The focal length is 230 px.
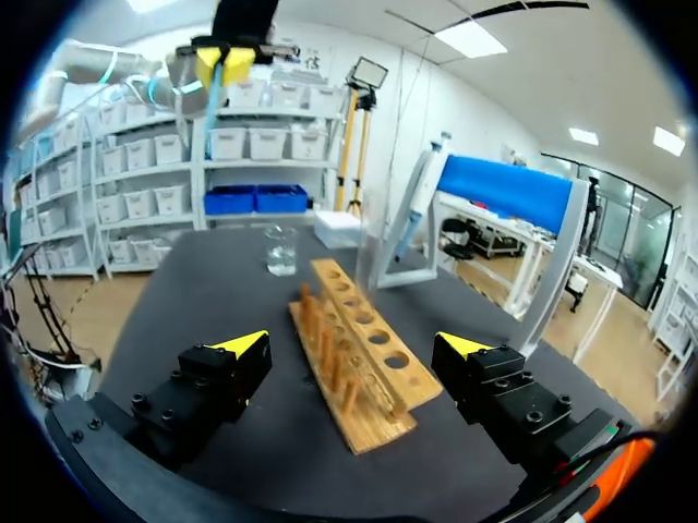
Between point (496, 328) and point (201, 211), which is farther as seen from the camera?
point (201, 211)

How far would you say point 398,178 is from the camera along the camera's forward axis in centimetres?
271.3

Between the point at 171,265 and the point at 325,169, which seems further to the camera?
the point at 325,169

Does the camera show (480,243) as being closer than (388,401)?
No

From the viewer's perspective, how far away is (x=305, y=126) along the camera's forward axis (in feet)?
5.071

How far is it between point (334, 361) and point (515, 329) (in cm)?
35.5

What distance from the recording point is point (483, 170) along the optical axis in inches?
10.74

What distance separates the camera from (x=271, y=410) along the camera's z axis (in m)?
0.187

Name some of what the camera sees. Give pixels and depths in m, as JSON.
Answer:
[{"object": "pipette", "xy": [420, 206], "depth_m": 0.347}]

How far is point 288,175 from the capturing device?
2.196 m

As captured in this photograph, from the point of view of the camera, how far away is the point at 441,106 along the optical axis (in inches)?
98.58

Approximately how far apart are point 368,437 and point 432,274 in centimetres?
39.6

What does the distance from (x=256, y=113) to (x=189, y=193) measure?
900mm

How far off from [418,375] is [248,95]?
1.913 m

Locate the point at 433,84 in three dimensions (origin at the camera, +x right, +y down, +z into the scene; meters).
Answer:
(1.065, -2.271, 2.326)

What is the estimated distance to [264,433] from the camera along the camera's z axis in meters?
0.160

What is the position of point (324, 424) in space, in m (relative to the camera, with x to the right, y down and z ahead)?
(-0.029, 0.171, 0.184)

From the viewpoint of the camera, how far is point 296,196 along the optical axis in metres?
1.721
